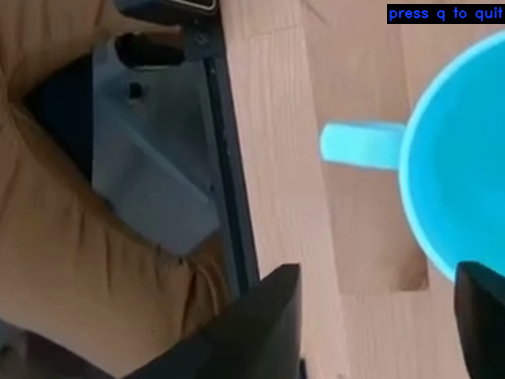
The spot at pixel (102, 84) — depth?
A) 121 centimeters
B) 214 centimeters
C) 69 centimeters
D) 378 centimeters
A) 121 centimeters
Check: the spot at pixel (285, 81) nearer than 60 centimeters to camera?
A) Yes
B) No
A) Yes
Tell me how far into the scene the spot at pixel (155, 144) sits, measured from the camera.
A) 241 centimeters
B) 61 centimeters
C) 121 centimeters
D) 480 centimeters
C) 121 centimeters
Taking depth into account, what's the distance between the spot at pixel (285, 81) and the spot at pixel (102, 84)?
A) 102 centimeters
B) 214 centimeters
A) 102 centimeters
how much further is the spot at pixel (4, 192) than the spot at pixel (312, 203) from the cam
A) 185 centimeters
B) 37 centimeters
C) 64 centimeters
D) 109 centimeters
B) 37 centimeters
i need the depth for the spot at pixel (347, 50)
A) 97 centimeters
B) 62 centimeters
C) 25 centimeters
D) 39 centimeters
C) 25 centimeters
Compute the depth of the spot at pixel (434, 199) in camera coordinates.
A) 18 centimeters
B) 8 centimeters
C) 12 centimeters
A) 18 centimeters
